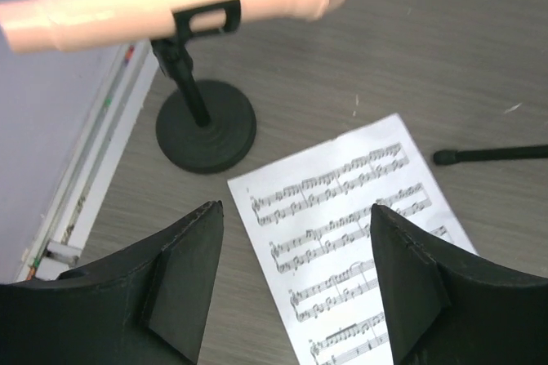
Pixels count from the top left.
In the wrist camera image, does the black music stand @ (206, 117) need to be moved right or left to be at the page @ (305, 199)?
right
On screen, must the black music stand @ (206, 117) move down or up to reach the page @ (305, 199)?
down
